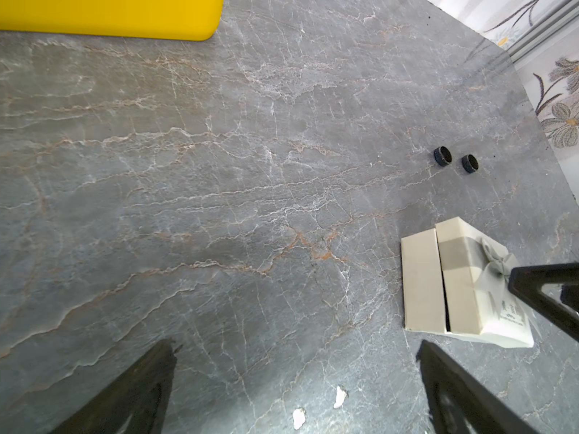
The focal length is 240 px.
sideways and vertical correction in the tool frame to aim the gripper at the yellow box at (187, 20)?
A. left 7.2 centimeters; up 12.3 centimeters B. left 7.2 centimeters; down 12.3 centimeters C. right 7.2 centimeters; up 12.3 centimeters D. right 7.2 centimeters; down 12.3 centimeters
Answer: A
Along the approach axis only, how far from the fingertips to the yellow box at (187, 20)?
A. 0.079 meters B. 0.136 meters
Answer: B
